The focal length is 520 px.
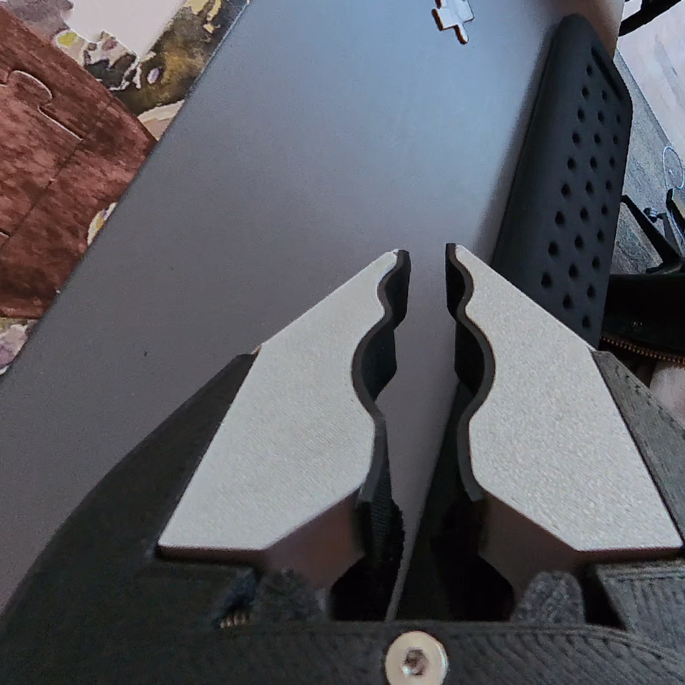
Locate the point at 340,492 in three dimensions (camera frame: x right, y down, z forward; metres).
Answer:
(0.001, 0.020, 0.074)

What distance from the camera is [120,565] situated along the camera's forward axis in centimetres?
7.1

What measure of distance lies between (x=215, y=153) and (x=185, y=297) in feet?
0.17

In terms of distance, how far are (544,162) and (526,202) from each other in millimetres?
31

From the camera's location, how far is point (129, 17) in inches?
6.70

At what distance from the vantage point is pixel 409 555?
229 mm

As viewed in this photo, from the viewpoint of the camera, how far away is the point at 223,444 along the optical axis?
0.275 feet

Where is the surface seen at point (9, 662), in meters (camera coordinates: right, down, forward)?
(-0.033, 0.032, 0.064)

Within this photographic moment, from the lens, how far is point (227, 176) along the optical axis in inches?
7.36

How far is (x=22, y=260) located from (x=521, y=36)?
0.30m

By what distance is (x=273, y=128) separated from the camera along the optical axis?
198 millimetres

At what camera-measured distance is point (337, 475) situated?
7.6 centimetres

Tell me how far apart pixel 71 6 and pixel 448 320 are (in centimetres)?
18.0

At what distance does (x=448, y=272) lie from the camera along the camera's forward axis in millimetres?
123

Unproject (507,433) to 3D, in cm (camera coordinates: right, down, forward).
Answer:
(2.5, 1.4, 7.8)

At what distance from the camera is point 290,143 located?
20.2 cm
